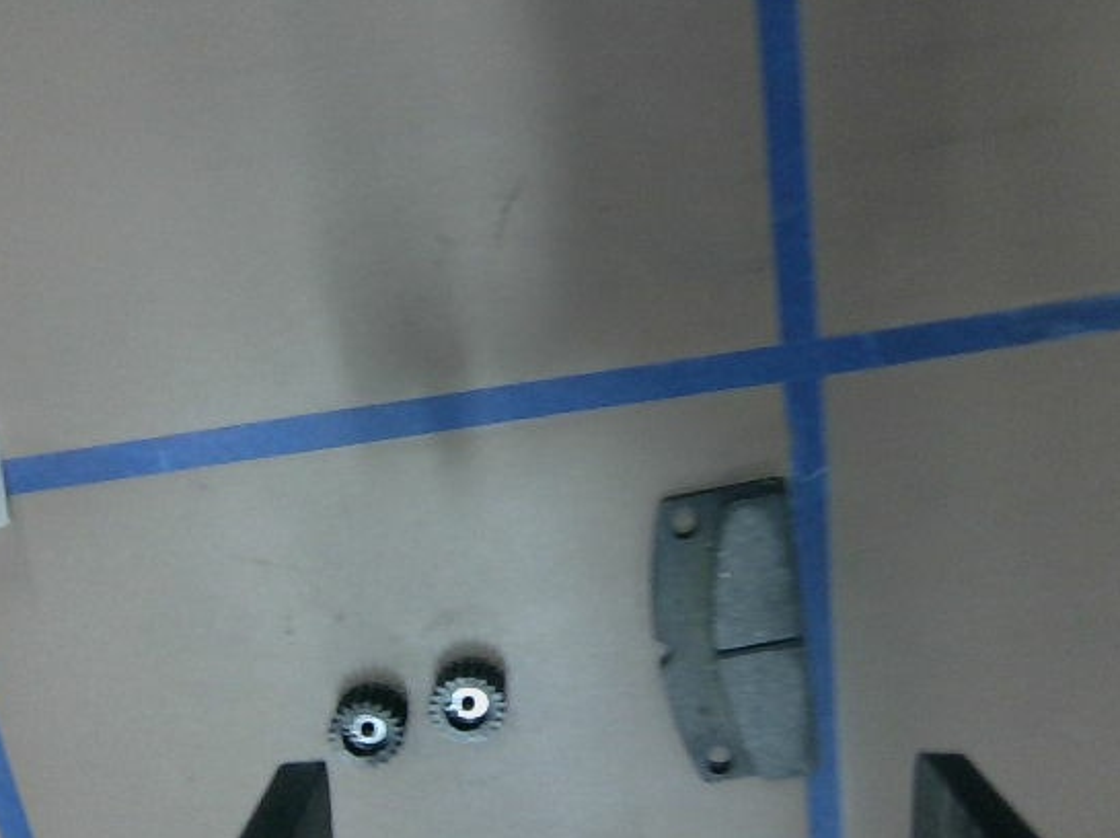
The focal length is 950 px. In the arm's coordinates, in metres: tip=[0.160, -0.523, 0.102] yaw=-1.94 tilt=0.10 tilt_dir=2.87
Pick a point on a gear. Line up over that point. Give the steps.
Gear: at (469, 703)
Spot straight below the gripper: (584, 560)
Gap right in the image ≈ -0.034 m
Gap up in the image ≈ -0.041 m
Image right, in the arm's axes = (cos(yaw), sin(yaw)) = (cos(-1.94), sin(-1.94)) = (-0.361, -0.933)
Image up, in the arm's axes = (-sin(yaw), cos(yaw)) = (0.933, -0.361)
Move = gap right × image right + gap up × image up = -0.034 × (-0.361, -0.933) + (-0.041) × (0.933, -0.361) = (-0.026, 0.047) m
New position = tip + move = (0.160, -0.523) + (-0.026, 0.047) = (0.134, -0.476) m
Distance to move = √((-0.026)² + 0.047²) = 0.054 m
Already lined up (within 0.02 m)? 0.054 ≥ 0.02, so no
